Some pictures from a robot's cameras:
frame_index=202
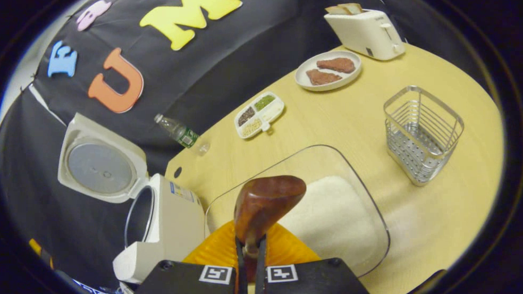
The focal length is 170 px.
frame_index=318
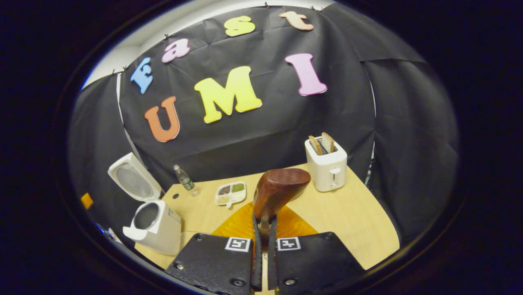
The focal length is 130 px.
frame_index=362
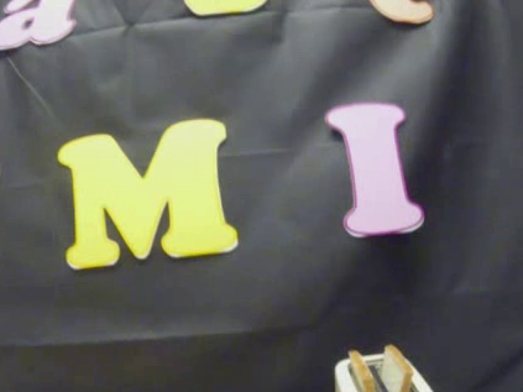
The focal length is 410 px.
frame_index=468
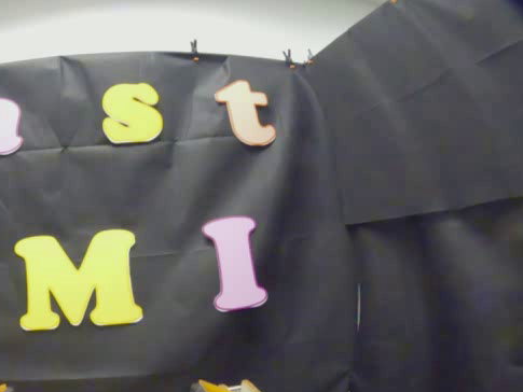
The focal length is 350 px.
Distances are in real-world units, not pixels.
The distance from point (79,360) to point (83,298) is 21 centimetres.
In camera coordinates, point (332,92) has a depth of 138 centimetres.
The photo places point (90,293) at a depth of 87 centimetres.
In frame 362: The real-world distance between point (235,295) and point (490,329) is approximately 60 centimetres.
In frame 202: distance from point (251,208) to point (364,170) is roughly 24 centimetres
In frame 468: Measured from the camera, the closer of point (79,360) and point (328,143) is point (79,360).
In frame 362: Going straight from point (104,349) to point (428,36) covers 112 centimetres.
